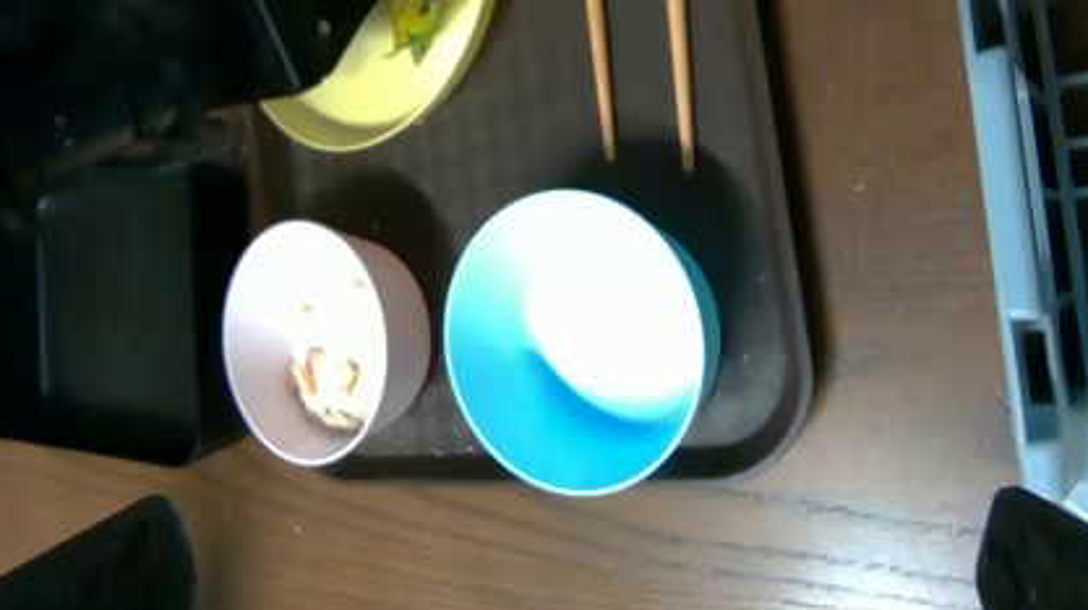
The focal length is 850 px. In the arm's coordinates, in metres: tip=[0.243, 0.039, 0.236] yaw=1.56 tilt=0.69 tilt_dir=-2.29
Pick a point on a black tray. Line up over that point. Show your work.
Black tray: pixel (504, 144)
Spot straight below the gripper: (939, 356)
Error right in the image: about -0.191 m
Error up in the image: about 0.089 m
Image right, in the arm's axes = (cos(yaw), sin(yaw)) = (cos(1.56), sin(1.56)) = (0.011, 1.000)
Image up, in the arm's axes = (-sin(yaw), cos(yaw)) = (-1.000, 0.011)
Move = error right * image right + error up * image up = -0.191 * (0.011, 1.000) + 0.089 * (-1.000, 0.011) = (-0.091, -0.190) m
New position = tip + move = (0.243, 0.039) + (-0.091, -0.190) = (0.152, -0.151) m
Length of the move = sqrt((-0.091)^2 + (-0.190)^2) = 0.211 m
Lined up before moving (within 0.02 m)? 0.211 >= 0.02, so no
